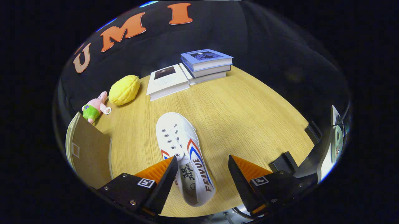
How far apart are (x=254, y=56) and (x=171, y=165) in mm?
1002

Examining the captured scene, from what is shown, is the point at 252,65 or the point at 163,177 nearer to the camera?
the point at 163,177

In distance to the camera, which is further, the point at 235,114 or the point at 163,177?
the point at 235,114

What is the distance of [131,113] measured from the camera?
325mm

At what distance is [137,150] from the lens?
22.4 cm

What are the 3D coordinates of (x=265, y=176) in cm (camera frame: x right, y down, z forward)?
(5.9, 6.4, 6.4)

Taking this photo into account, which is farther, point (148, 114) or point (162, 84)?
point (162, 84)

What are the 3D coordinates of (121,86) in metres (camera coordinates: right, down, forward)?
(-0.335, -0.140, 0.312)

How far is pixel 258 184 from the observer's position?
0.184ft

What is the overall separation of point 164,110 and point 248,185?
31.5cm

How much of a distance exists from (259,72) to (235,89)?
0.655 metres

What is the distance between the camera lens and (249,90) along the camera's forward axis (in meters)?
0.345

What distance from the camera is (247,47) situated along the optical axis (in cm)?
64.5

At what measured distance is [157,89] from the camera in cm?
34.7

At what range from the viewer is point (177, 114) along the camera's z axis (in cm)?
23.3

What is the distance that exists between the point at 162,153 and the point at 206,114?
169 millimetres

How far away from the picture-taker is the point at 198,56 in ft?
1.235
